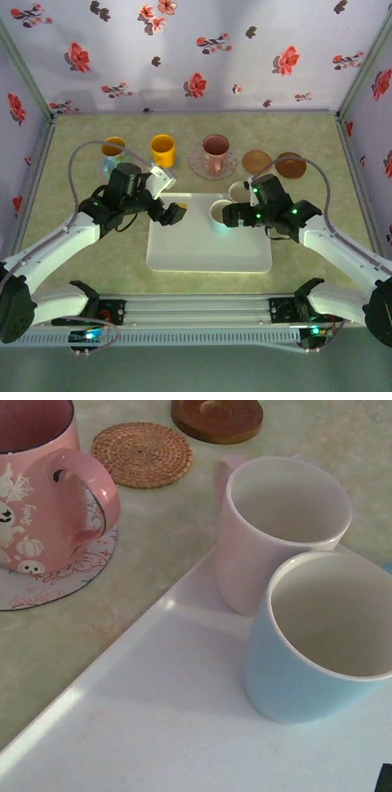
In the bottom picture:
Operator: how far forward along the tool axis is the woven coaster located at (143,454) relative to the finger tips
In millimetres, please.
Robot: Roughly 387 millimetres ahead of the tips.
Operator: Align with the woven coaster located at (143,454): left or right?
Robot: Easy: left.
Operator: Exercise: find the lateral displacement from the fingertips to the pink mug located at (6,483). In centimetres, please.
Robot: Roughly 11.1 centimetres to the left for the pink mug located at (6,483).
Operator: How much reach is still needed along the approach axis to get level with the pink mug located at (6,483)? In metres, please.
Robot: About 0.188 metres.
